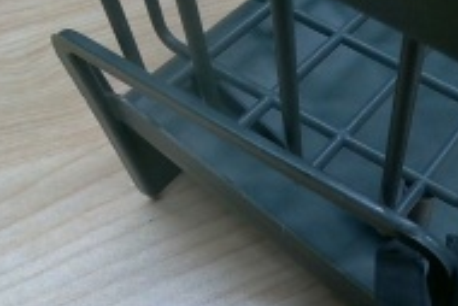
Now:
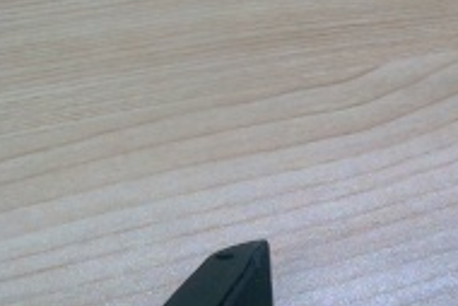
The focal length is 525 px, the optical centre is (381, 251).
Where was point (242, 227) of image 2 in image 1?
out of view
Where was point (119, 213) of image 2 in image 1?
out of view
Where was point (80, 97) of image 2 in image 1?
out of view
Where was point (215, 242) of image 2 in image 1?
out of view
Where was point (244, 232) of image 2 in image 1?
out of view
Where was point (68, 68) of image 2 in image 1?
out of view
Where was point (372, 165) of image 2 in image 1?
out of view
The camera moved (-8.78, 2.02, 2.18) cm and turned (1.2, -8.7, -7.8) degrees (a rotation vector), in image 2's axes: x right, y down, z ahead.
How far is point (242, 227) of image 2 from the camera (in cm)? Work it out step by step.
Same point in image 1: out of view, so can't triangulate
Depth by eye ≈ 12.3 cm
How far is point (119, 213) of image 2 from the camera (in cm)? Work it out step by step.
Same point in image 1: out of view, so can't triangulate
Depth by eye ≈ 12.4 cm
